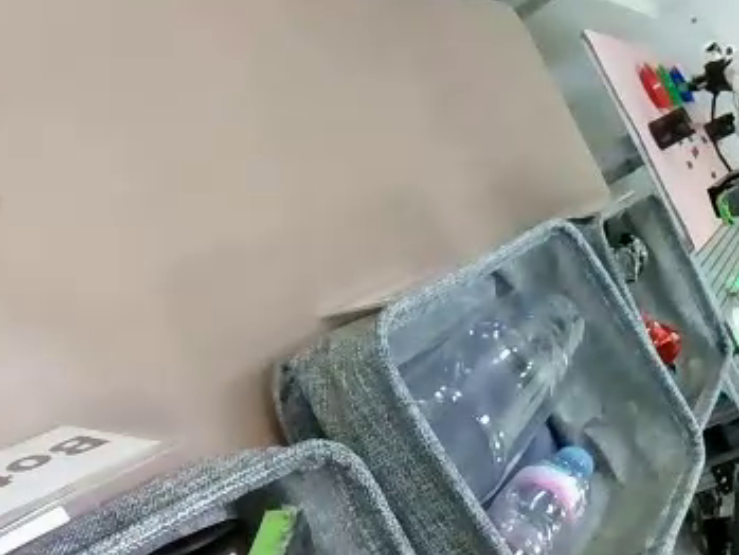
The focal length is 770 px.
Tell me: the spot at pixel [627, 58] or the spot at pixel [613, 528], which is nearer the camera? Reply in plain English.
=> The spot at pixel [613, 528], by the look of it.
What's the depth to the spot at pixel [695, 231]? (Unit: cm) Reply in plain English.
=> Roughly 175.3 centimeters.
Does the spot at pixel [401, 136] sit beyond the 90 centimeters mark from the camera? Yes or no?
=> No.
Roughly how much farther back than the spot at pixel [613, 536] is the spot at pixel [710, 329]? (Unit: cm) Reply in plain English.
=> Roughly 34.1 centimeters.
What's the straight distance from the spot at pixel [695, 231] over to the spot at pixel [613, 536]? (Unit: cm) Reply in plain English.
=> Roughly 143.1 centimeters in a straight line.
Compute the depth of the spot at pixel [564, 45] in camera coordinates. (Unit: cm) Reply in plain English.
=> Maybe 287.1 centimeters.
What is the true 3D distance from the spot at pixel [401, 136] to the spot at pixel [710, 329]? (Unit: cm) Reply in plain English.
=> Roughly 46.5 centimeters.
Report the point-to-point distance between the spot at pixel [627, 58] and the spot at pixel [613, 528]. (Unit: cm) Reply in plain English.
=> They're about 172.9 centimeters apart.
